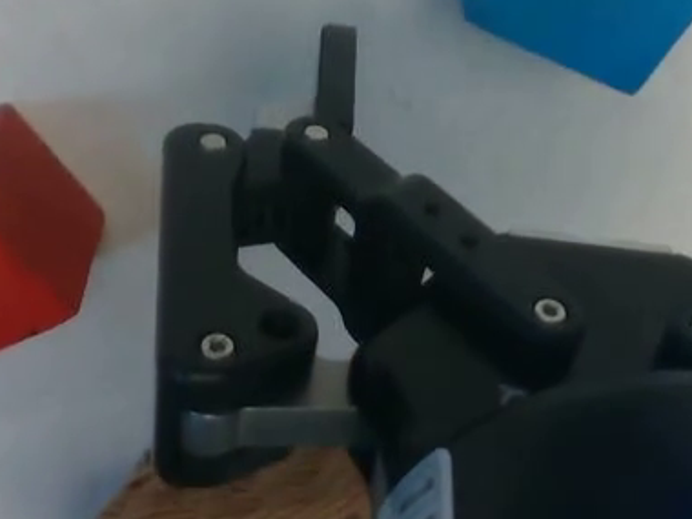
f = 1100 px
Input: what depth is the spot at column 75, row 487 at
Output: 0.461 meters
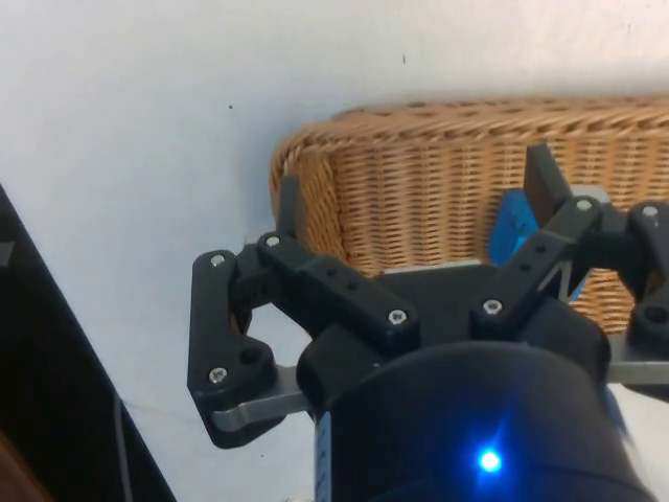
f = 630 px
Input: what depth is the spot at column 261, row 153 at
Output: 0.430 meters
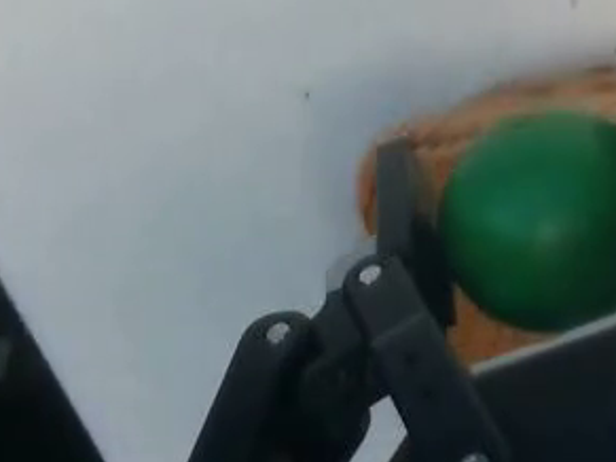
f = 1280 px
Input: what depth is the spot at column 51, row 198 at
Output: 0.586 meters
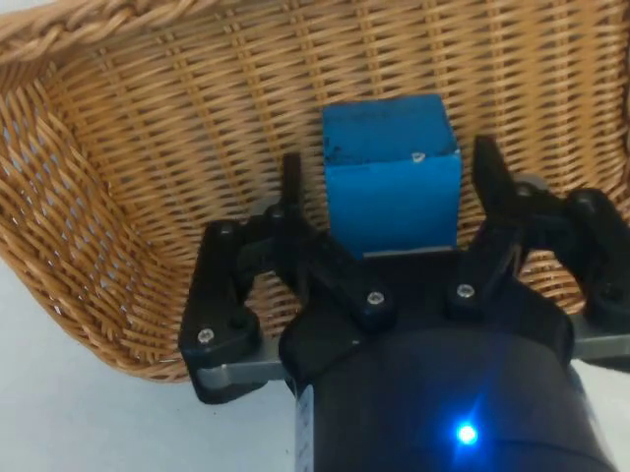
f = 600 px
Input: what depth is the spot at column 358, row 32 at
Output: 0.241 meters
